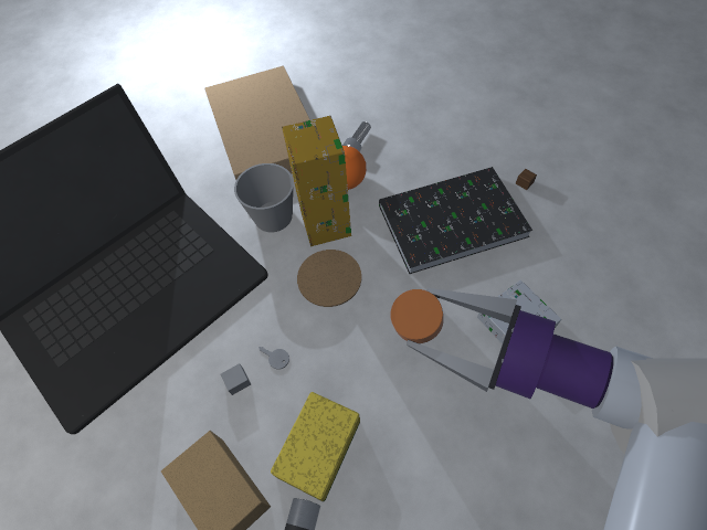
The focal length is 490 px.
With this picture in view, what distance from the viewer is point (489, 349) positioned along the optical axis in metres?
0.667

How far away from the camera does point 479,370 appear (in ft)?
1.615

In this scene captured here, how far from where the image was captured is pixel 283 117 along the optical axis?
86.1 centimetres

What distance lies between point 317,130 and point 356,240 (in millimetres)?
198

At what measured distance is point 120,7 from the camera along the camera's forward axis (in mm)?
1126

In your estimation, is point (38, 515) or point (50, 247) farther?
point (50, 247)

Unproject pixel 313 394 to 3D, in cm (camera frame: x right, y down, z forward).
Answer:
(-5.0, 16.2, 61.0)

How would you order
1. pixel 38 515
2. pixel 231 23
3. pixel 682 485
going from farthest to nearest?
1. pixel 231 23
2. pixel 38 515
3. pixel 682 485

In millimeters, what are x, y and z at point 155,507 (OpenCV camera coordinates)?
(-237, 290, 584)

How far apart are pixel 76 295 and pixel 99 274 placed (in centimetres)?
4.3

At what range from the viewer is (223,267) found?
738 mm

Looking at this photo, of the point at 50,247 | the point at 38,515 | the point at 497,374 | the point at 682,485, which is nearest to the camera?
the point at 682,485

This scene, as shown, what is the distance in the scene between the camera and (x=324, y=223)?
0.724 m

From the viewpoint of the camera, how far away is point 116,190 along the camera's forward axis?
0.730 m

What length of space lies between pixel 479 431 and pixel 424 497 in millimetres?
106

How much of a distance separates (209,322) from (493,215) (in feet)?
1.491

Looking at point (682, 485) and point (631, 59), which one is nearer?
point (682, 485)

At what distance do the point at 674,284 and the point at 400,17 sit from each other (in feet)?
2.489

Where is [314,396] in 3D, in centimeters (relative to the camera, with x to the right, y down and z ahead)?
(-4.9, 16.4, 60.8)

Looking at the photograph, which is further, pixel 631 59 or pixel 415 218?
pixel 631 59

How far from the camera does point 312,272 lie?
2.418 feet

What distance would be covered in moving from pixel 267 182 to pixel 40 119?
1.694 ft

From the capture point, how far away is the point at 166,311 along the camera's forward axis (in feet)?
2.311
